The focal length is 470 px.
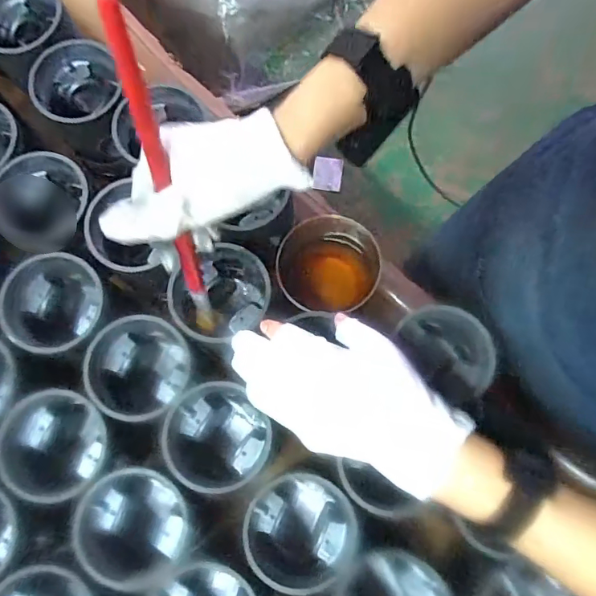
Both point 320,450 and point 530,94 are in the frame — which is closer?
point 320,450

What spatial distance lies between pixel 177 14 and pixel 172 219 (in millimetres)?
1628

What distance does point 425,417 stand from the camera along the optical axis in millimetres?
310

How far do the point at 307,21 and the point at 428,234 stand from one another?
0.927m

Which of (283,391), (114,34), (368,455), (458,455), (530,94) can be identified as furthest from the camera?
(530,94)

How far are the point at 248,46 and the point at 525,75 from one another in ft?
3.471

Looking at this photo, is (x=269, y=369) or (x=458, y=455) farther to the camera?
(x=269, y=369)

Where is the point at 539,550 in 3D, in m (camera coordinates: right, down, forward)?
(0.153, 0.161, 0.279)

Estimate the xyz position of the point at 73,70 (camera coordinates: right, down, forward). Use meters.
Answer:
(-0.229, -0.229, 0.515)

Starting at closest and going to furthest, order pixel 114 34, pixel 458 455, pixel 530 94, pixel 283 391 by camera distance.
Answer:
pixel 114 34
pixel 458 455
pixel 283 391
pixel 530 94

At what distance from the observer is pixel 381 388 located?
333mm

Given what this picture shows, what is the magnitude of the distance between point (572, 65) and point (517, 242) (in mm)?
1812

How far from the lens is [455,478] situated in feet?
0.957

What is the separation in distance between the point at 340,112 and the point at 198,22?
62.33 inches

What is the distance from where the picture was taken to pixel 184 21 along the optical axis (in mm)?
1665

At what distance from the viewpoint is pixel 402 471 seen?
31.2 centimetres

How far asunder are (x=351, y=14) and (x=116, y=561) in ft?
6.580

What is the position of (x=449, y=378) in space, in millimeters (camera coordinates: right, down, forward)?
(133, 73, 403)

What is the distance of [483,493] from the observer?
28.7cm

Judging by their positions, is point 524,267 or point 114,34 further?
point 524,267

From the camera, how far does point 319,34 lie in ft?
5.902

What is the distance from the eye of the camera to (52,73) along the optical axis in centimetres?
51.1

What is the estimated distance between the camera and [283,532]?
420 millimetres
